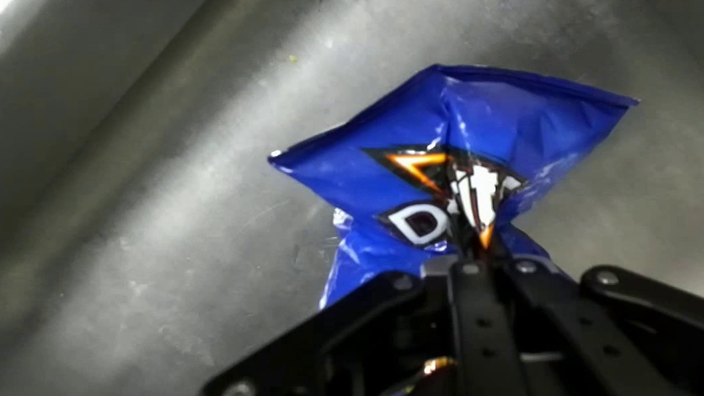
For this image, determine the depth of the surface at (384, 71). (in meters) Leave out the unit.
0.255
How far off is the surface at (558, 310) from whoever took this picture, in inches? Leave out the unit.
3.8
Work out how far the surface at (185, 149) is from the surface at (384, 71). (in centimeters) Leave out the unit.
11.3
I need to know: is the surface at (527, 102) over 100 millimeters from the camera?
yes
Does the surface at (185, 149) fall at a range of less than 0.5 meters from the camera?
yes
